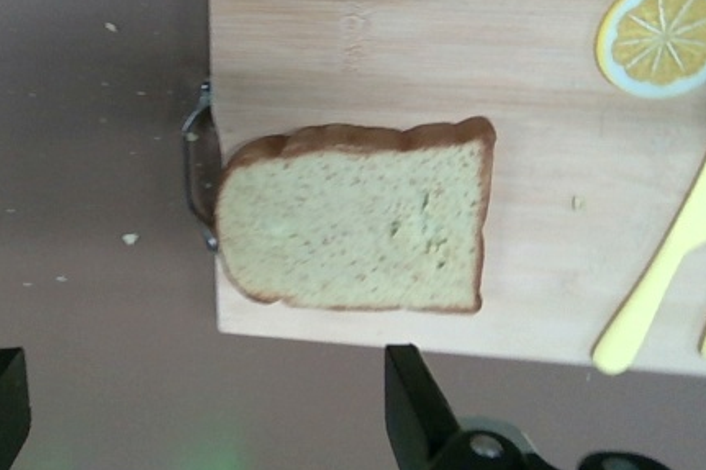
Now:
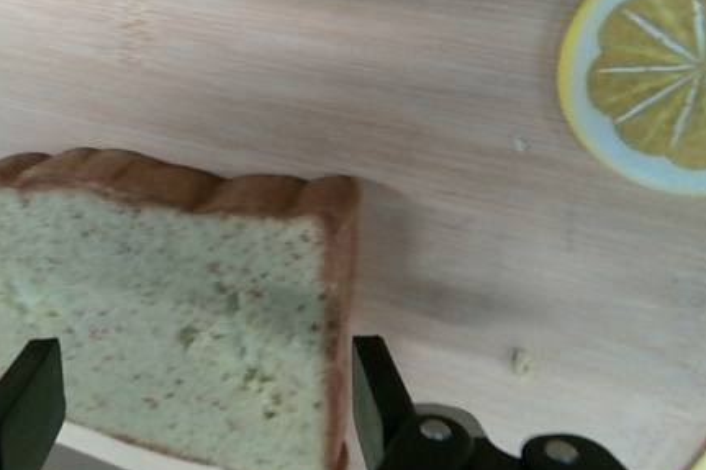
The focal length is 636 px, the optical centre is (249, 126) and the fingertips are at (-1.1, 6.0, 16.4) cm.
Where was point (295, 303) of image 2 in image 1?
[463, 191]
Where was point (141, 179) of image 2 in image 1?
[366, 137]
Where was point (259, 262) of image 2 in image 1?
[443, 173]
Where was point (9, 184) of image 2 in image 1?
[277, 155]
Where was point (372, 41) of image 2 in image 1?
[498, 42]
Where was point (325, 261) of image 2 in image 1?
[482, 164]
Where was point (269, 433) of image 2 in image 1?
[440, 276]
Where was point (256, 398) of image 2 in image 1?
[433, 256]
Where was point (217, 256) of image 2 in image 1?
[417, 174]
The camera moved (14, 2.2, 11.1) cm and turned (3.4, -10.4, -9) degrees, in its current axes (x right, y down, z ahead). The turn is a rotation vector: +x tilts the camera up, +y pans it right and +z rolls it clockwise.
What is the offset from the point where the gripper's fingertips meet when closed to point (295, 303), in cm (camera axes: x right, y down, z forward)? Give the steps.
Same point in image 1: (463, 191)
Lens distortion: small
With the camera's turn undone = (463, 191) rotated by (-3.4, 10.4, 9) degrees = (586, 282)
Disparity in x = 586 - 295 = 291 px
Pixels from centre = 586 - 249 = 337 px
Depth = (focal length * move right - pixels from centre * move ahead) / disparity = (636 * 14 - 337 * 11.1) / 291 = (8904 - 3740.7) / 291 = 5163.3 / 291 = 17.7 cm
Right of the camera = (x - centre x) * depth / focal length = (295 - 249) * 17.7 / 636 = 1.3 cm
Down from the camera = (y - centre y) * depth / focal length = (303 - 126) * 17.7 / 636 = 4.9 cm
Offset = (right, down, depth) - fingertips = (1.3, 4.9, 17.7) - (-1.1, 6.0, 16.4) = (2.4, -1.1, 1.3) cm
Between the fingers? maybe
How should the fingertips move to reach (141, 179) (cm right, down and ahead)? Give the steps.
Same point in image 1: (366, 137)
Lens distortion: small
With the camera's turn undone = (366, 137) rotated by (-3.4, 10.4, 9) degrees = (485, 205)
Disparity in x = 485 - 141 = 344 px
Pixels from centre = 485 - 249 = 236 px
Depth = (focal length * move right - pixels from centre * move ahead) / disparity = (636 * 14 - 236 * 11.1) / 344 = (8904 - 2619.6) / 344 = 6284.4 / 344 = 18.3 cm
Right of the camera = (x - centre x) * depth / focal length = (141 - 249) * 18.3 / 636 = -3.1 cm
Down from the camera = (y - centre y) * depth / focal length = (179 - 126) * 18.3 / 636 = 1.5 cm
Offset = (right, down, depth) - fingertips = (-3.1, 1.5, 18.3) - (-1.1, 6.0, 16.4) = (-2.0, -4.5, 1.9) cm
Between the fingers? no
